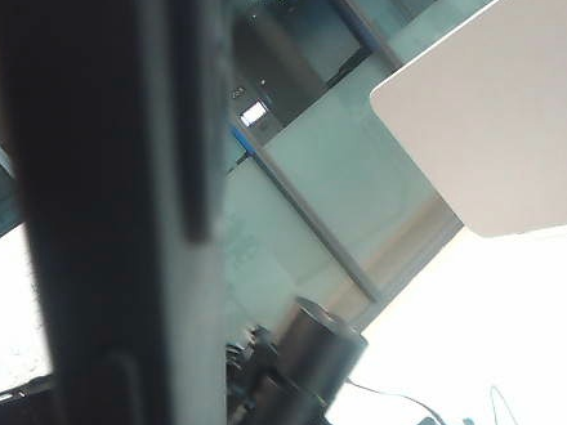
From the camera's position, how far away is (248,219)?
3.280 metres

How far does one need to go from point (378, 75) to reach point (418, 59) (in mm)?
2774

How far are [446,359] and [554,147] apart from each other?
1.039ft

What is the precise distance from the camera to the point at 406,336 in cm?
95.8

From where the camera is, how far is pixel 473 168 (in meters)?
0.950

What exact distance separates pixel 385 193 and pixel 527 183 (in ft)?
8.556

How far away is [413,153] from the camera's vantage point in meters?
1.044

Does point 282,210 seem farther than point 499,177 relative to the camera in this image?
Yes

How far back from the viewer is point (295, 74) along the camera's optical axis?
11.467ft

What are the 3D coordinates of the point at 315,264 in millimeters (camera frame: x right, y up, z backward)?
(179, -297, -3327)

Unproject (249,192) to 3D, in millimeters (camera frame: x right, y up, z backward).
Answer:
(-193, 113, -3303)

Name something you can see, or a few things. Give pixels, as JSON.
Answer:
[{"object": "phone", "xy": [134, 256]}]

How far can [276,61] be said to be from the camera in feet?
11.424

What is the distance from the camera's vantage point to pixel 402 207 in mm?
3490

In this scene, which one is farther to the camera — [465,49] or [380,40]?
[380,40]

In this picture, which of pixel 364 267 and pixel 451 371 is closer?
pixel 451 371

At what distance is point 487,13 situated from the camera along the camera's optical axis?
0.755m

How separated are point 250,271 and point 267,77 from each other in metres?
1.132
